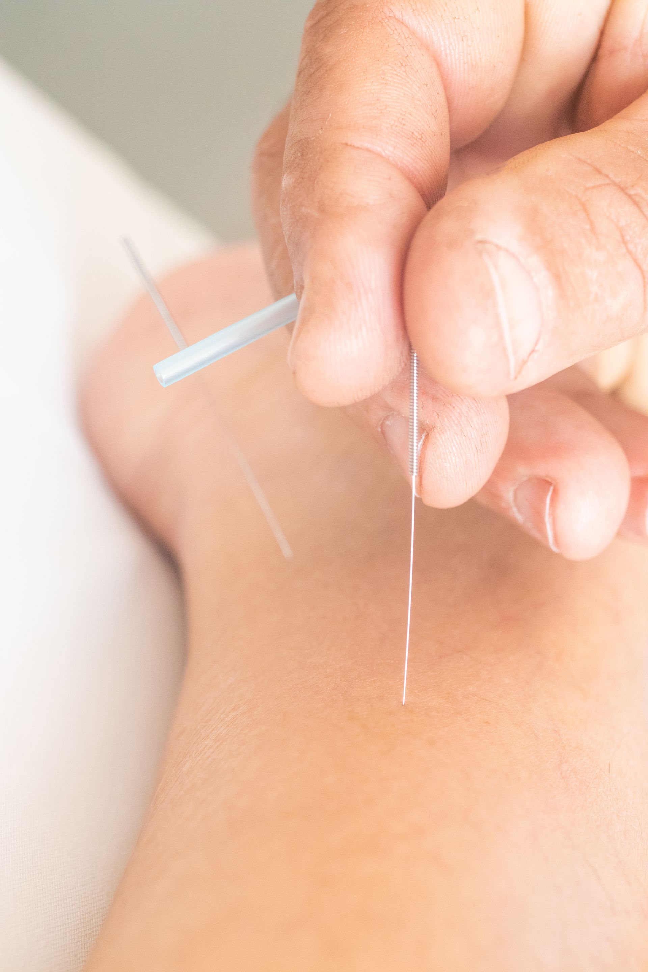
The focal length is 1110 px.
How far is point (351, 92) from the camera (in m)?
0.131
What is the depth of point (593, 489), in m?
0.159
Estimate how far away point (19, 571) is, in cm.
17.9
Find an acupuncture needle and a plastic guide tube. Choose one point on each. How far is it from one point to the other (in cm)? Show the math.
Acupuncture needle: pixel (415, 476), depth ≈ 14.0 cm
Plastic guide tube: pixel (225, 340), depth ≈ 12.6 cm
Difference in the image plane ≈ 2.7 cm
Depth difference = 14.0 - 12.6 = 1.4 cm
Distance = √(difference in the image plane² + depth difference²) = √(2.7² + 1.4²) = 3.0 cm
